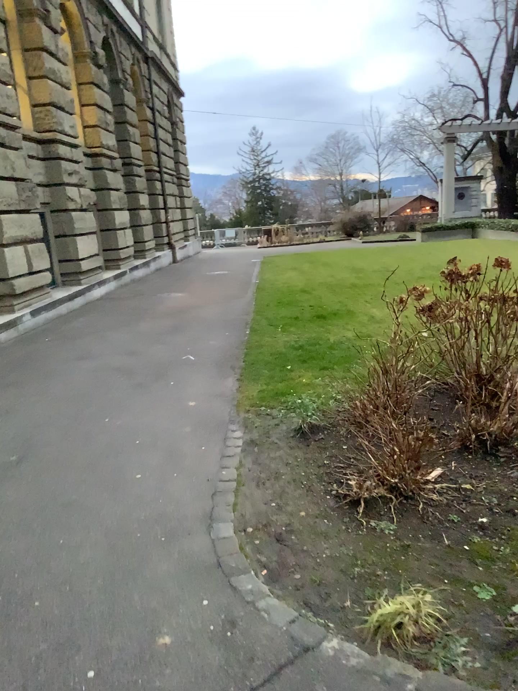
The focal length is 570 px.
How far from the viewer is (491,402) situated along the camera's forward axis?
370 centimetres

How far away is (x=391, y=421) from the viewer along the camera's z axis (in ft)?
10.9

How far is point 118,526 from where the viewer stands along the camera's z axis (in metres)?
2.98

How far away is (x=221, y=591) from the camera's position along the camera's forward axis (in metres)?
2.41

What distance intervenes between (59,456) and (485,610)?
2.84 metres

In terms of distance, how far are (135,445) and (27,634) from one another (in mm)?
1864

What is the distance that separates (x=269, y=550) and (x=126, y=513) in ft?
2.88

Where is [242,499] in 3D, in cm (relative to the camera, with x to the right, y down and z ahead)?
(-8, 90, 320)

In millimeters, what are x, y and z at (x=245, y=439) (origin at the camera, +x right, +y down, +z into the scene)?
(-87, 719, 4047)

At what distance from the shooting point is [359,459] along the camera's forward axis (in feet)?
11.1

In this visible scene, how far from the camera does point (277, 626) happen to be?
7.16 feet

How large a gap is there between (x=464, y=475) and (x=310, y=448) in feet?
3.28

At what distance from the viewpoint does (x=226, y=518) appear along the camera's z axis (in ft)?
9.86

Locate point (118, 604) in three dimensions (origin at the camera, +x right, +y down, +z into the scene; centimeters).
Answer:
(-57, 110, 237)

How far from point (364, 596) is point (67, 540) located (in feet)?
4.93

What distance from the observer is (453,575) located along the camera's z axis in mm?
2381

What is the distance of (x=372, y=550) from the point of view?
8.50 feet
